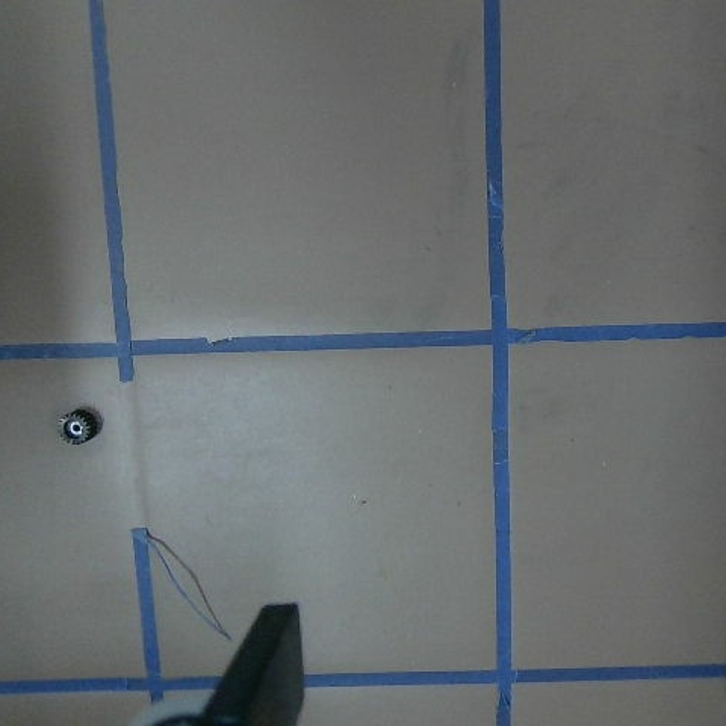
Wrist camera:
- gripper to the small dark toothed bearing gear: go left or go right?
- Left.
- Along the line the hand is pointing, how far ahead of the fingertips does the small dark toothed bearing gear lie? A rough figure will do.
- Approx. 12 inches.
